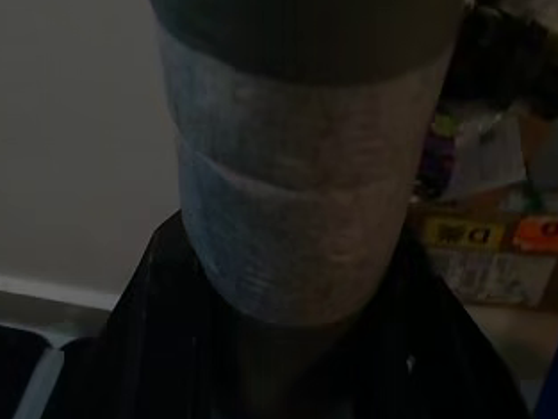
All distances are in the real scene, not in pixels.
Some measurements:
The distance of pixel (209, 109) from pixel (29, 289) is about 89.0 cm.
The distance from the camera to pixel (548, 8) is 89.8 cm.
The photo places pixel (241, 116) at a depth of 5.8 cm.
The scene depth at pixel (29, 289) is 88.7 cm.
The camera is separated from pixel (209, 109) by 5.8 cm.
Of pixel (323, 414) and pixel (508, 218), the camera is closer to pixel (323, 414).
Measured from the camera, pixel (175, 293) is 7.0 cm away.
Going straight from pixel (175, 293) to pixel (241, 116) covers 2.1 cm.
